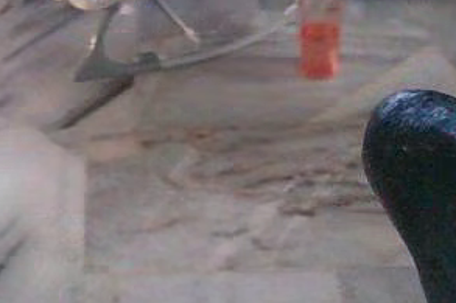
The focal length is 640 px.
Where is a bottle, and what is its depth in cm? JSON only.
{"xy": [319, 10], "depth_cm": 115.6}
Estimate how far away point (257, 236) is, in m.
0.988
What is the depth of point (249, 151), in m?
1.124
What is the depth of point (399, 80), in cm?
120.8
